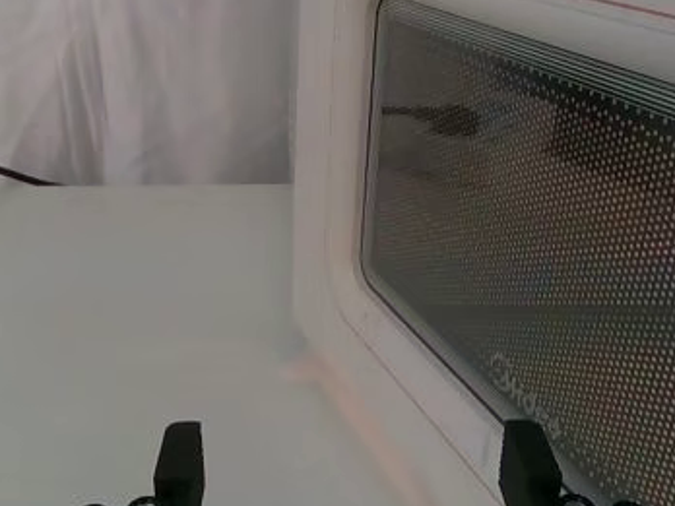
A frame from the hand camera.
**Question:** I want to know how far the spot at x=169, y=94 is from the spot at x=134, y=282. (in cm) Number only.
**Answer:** 23.4

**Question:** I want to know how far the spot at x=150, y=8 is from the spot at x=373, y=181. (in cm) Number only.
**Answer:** 37.5

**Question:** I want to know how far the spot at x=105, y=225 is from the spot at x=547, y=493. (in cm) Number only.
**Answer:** 43.9

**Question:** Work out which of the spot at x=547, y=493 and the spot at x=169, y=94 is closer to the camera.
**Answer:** spot at x=547, y=493

